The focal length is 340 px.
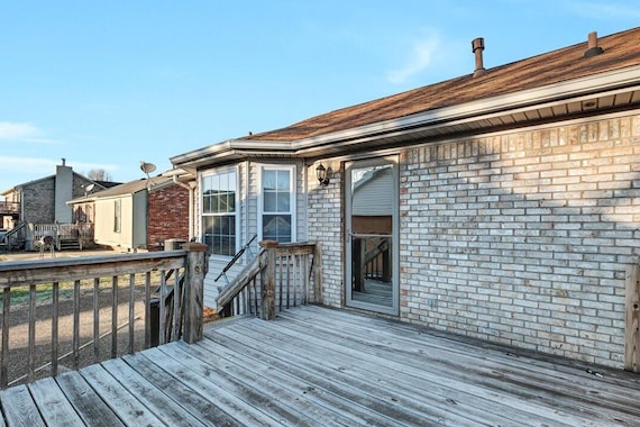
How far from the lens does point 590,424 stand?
2.09 m

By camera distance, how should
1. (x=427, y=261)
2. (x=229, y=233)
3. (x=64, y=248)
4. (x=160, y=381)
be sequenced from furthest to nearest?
(x=64, y=248)
(x=229, y=233)
(x=427, y=261)
(x=160, y=381)

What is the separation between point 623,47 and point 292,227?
188 inches

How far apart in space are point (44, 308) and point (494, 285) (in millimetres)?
9478

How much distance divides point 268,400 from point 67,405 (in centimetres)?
132

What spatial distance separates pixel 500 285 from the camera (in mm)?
3622

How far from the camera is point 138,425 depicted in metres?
2.08

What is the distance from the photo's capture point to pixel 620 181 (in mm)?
3016

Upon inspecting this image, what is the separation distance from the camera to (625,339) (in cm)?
293

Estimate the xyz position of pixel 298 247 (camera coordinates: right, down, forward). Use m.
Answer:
(-0.32, 0.52, 5.16)

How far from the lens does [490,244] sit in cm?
371

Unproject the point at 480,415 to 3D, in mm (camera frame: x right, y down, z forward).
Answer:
(1055, 1327, 2200)

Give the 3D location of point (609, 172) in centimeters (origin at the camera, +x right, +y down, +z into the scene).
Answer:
(263, -37, 307)

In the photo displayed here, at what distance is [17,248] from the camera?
18996 millimetres

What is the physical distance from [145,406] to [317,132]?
4427 millimetres

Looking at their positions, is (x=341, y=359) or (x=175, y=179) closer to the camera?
(x=341, y=359)

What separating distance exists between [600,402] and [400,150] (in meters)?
3.17

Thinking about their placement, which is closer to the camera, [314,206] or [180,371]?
[180,371]

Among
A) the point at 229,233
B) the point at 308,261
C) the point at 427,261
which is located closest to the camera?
the point at 427,261

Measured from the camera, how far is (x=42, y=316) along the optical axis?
293 inches

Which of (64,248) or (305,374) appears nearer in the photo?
(305,374)

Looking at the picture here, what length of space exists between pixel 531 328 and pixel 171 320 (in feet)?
13.4

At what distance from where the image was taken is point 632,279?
9.56 ft
